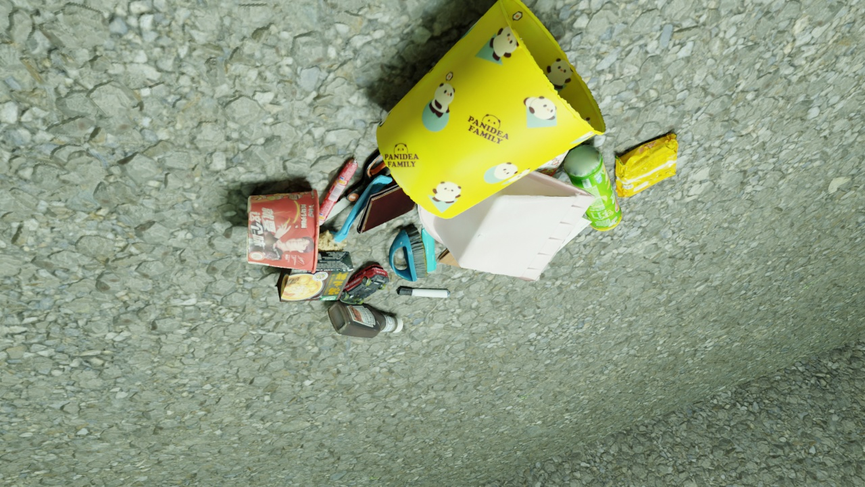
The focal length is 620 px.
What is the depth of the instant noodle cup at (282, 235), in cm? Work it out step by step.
Edges: (282, 193), (283, 268)
Physical size across the line of sight ≈ 12.1 cm
Size in the image = √((283 - 282)² + (268 - 193)²) = 75 px
Depth = focal length × physical size / size in the image = 620 × 12.1 / 75 = 100.0 cm
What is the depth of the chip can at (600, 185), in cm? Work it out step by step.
Edges: (575, 147), (614, 227)
Physical size across the line of sight ≈ 17.3 cm
Size in the image = √((614 - 575)² + (227 - 147)²) = 89 px
Depth = focal length × physical size / size in the image = 620 × 17.3 / 89 = 120.5 cm
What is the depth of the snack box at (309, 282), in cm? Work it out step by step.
Edges: (280, 277), (350, 275)
Physical size across the line of sight ≈ 12.7 cm
Size in the image = √((350 - 280)² + (277 - 275)²) = 70 px
Depth = focal length × physical size / size in the image = 620 × 12.7 / 70 = 112.5 cm
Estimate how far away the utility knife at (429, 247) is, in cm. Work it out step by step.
Edges: (423, 227), (430, 272)
Physical size across the line of sight ≈ 9.1 cm
Size in the image = √((430 - 423)² + (272 - 227)²) = 46 px
Depth = focal length × physical size / size in the image = 620 × 9.1 / 46 = 122.7 cm
